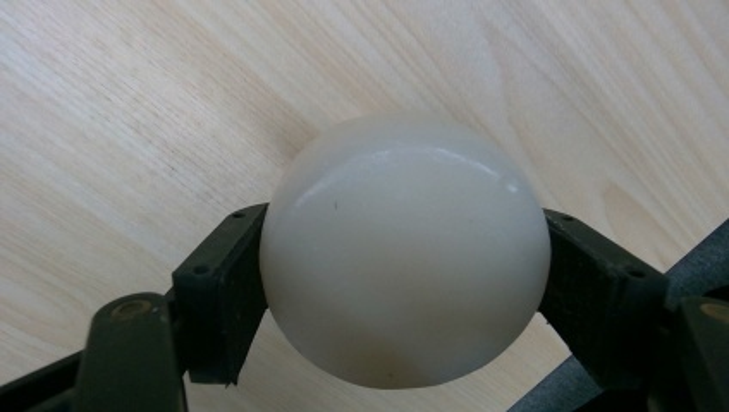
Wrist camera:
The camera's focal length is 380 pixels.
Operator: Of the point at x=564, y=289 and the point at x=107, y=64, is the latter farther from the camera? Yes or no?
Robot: Yes.
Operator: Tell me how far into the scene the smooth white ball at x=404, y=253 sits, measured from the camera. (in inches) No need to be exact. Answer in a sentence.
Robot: Along the camera's viewing axis, the smooth white ball at x=404, y=253 is 3 inches out.
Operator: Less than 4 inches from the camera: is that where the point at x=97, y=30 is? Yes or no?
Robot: No.
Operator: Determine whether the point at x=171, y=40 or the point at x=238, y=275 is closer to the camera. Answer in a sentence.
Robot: Looking at the point at x=171, y=40 and the point at x=238, y=275, the camera sits closer to the point at x=238, y=275.
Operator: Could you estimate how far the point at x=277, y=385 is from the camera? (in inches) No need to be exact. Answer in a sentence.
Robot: The camera's distance to the point at x=277, y=385 comes out to 7 inches.
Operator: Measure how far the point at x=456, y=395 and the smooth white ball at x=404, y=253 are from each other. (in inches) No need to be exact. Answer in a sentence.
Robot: The actual distance between the point at x=456, y=395 and the smooth white ball at x=404, y=253 is close to 6 inches.
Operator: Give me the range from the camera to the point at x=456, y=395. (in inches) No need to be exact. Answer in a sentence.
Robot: The picture puts the point at x=456, y=395 at a depth of 8 inches.
